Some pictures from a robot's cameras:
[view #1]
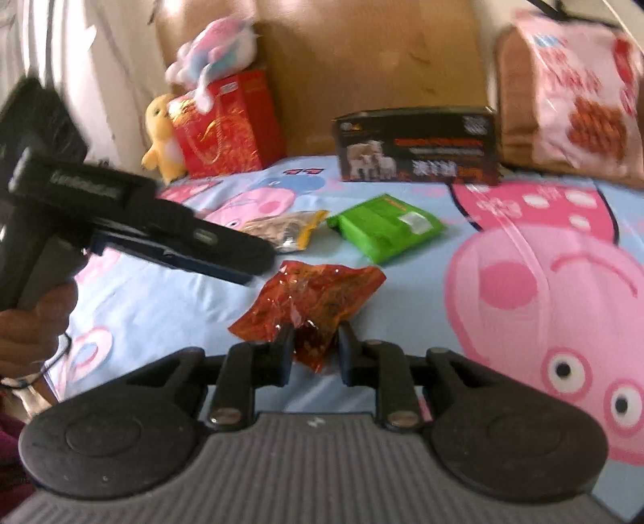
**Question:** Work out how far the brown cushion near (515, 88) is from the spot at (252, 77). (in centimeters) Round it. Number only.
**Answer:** 47

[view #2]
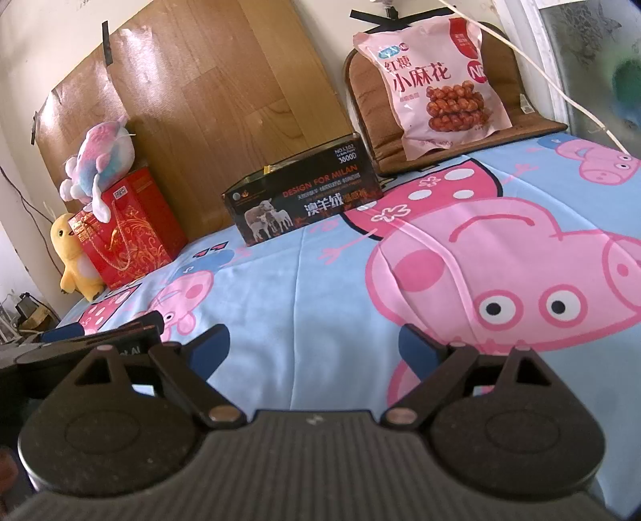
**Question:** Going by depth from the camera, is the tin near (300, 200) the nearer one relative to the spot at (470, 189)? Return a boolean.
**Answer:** False

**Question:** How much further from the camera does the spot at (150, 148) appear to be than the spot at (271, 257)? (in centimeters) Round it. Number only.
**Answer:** 19

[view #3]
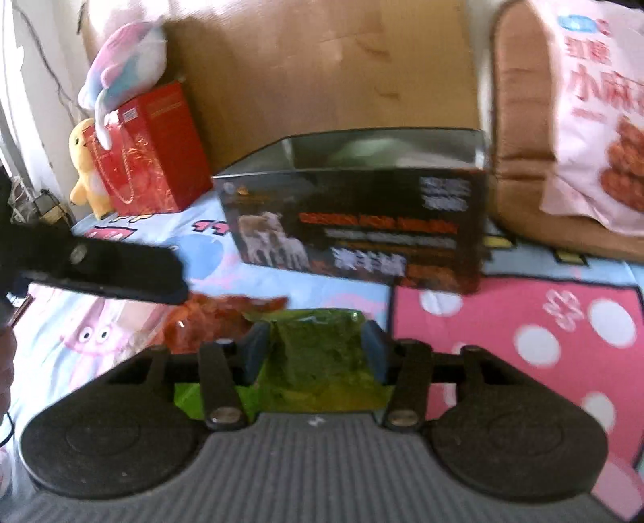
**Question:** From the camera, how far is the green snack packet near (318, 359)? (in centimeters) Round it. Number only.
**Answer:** 13

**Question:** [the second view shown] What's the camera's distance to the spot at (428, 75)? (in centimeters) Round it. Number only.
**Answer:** 37

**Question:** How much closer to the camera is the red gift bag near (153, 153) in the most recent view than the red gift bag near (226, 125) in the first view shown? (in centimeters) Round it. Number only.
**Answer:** 15

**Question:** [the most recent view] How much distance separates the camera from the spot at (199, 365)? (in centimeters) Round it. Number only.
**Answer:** 8

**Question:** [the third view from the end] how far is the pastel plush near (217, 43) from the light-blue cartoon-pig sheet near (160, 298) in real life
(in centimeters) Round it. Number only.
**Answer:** 45

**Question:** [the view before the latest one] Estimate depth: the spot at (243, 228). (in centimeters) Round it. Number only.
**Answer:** 40

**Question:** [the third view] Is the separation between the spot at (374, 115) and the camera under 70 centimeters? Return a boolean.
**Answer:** True

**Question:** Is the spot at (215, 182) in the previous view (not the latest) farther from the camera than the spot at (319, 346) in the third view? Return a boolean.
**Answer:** True

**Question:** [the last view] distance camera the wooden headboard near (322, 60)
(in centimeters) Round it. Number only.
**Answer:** 32

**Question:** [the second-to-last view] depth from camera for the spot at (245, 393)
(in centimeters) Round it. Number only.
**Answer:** 18

